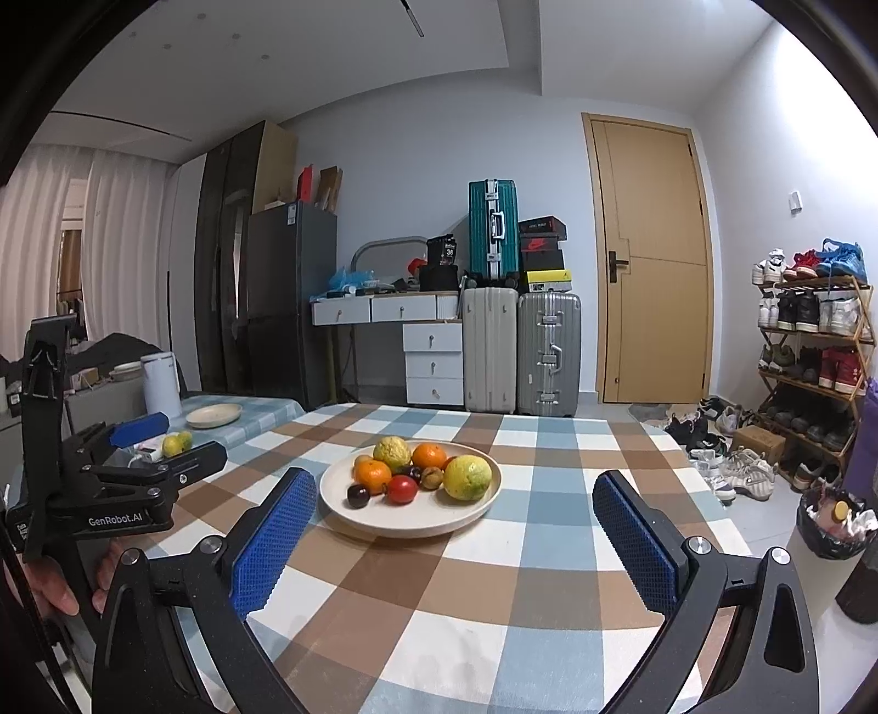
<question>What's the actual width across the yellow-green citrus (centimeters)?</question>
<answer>about 5.2 cm</answer>
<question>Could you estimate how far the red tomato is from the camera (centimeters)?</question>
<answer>about 32.9 cm</answer>
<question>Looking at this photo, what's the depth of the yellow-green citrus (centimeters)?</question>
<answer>about 32.6 cm</answer>
